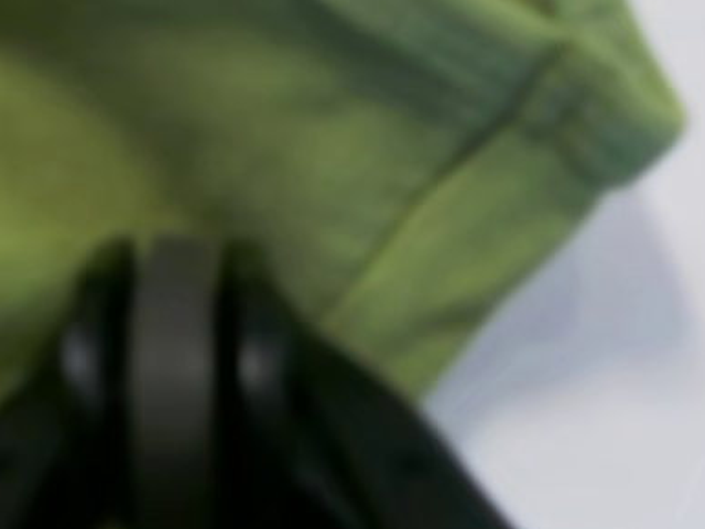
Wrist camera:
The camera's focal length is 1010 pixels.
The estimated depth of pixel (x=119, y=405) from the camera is 0.09 m.
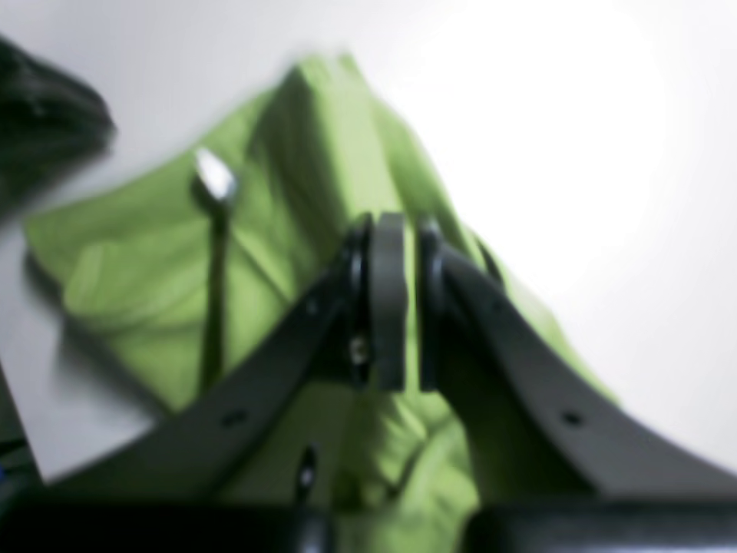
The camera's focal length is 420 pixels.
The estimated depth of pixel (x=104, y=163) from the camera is 0.19 m.
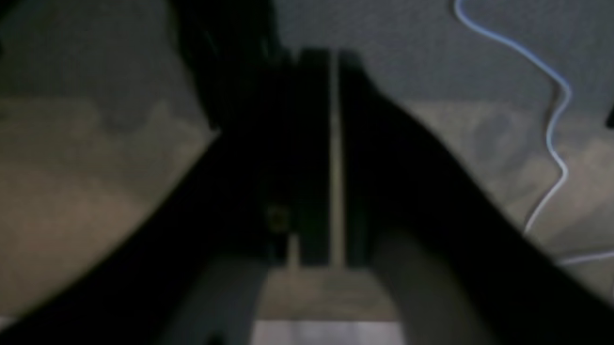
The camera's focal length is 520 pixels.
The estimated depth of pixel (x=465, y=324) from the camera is 0.06 m.
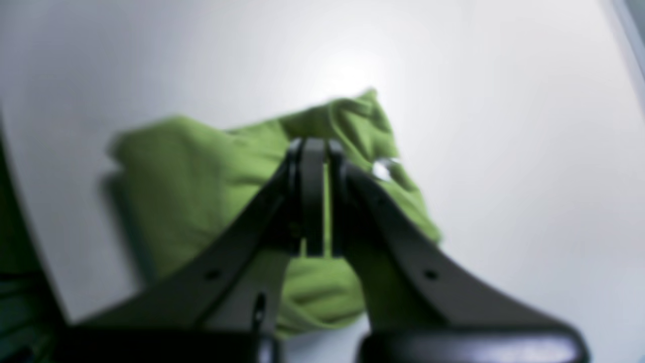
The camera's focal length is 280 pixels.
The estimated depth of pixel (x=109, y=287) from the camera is 0.18 m.
